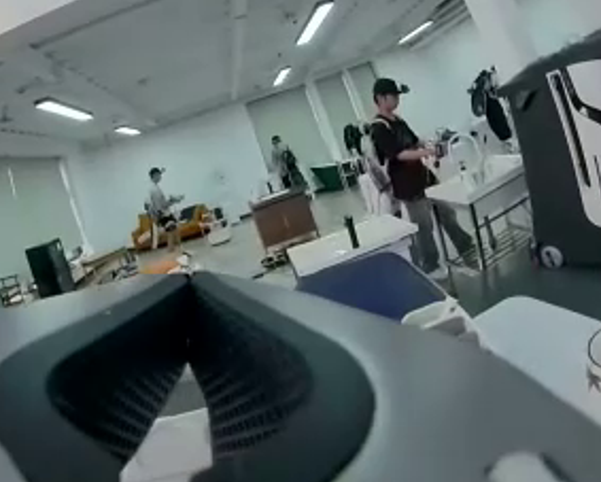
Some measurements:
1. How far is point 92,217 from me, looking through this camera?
4989 millimeters
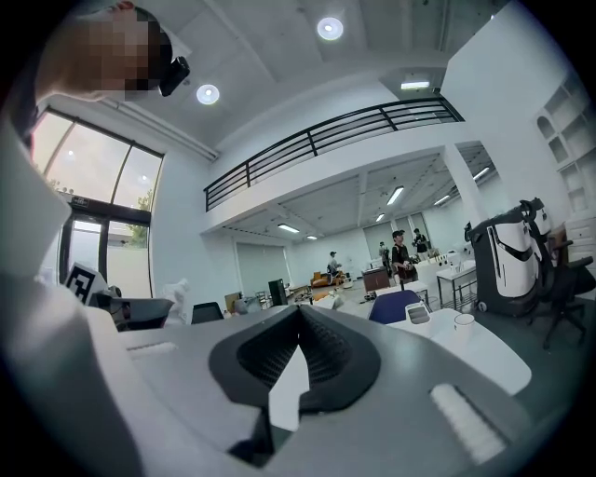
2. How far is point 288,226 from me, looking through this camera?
3912 millimeters
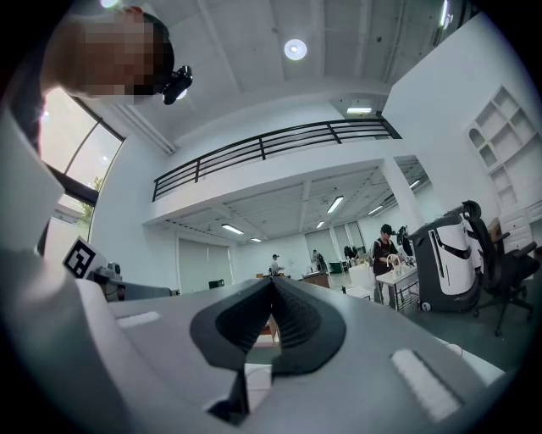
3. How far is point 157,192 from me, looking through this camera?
2690 millimeters
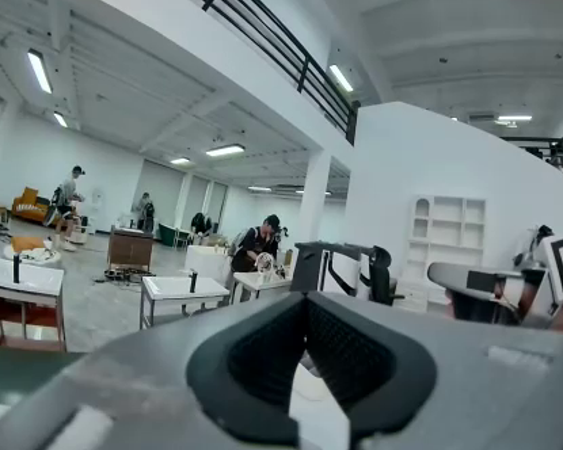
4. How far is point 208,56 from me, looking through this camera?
1283 millimeters
